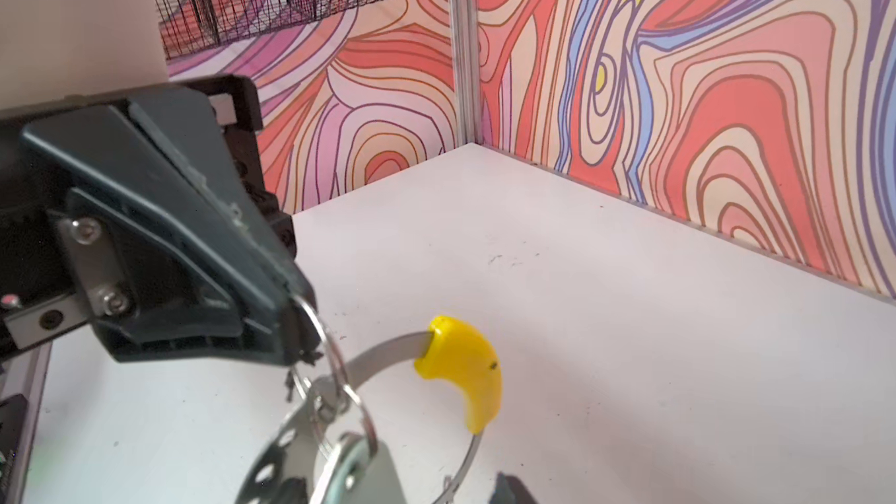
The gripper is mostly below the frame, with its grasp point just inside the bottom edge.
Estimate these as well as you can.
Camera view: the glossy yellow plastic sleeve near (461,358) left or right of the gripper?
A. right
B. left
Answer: A
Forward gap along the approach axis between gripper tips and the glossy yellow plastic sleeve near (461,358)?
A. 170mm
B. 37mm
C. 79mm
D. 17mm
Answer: B
